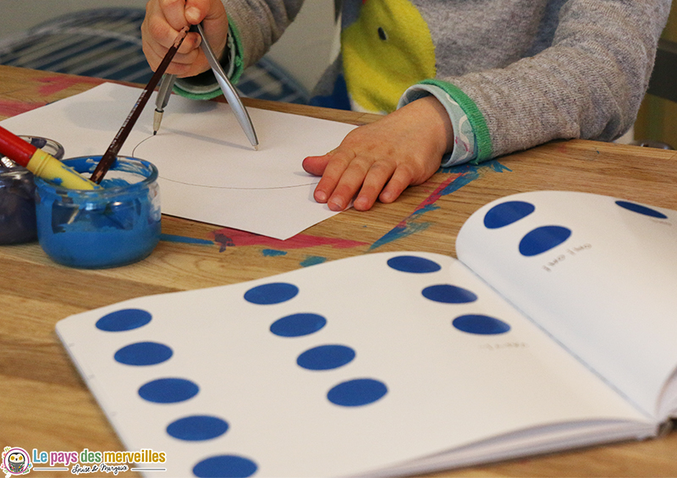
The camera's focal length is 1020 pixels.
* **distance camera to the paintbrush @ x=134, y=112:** 68.3 centimeters
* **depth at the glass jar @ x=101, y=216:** 60.6 centimeters
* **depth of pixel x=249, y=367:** 52.4 centimeters
